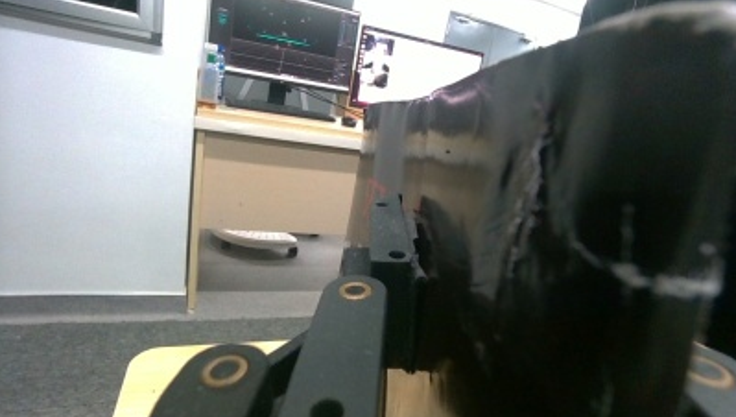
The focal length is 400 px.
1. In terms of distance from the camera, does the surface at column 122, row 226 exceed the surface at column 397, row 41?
nope
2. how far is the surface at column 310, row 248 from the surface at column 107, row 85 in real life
1.25 m
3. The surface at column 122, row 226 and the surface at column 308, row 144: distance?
0.68 m
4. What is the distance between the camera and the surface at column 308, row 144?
1.44 m
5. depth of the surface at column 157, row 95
1.24 m
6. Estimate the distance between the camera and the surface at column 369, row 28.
1.69 m
